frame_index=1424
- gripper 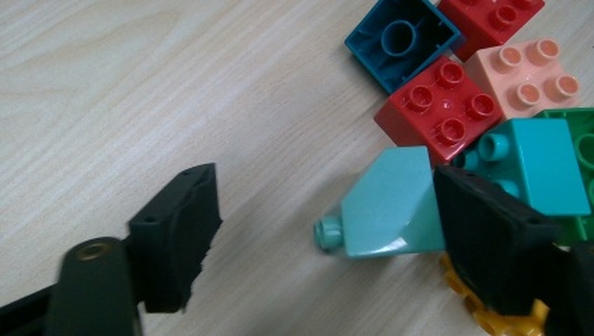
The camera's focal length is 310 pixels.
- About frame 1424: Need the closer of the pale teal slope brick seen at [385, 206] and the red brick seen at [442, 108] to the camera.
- The pale teal slope brick, by the look of it.
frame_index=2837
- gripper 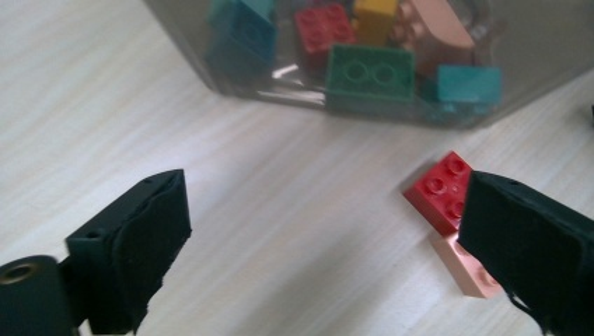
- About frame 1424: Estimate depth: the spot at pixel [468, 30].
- That's 12.7 centimetres.
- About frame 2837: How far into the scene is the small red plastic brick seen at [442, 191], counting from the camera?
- Depth: 15.5 centimetres.
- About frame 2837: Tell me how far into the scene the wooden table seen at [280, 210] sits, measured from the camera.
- Maybe 17.6 centimetres.
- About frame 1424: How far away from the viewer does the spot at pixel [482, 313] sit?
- Roughly 10.5 centimetres from the viewpoint.
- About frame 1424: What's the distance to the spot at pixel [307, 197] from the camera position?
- Roughly 12.0 centimetres.
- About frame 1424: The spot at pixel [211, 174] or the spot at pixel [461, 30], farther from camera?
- The spot at pixel [461, 30], by depth.
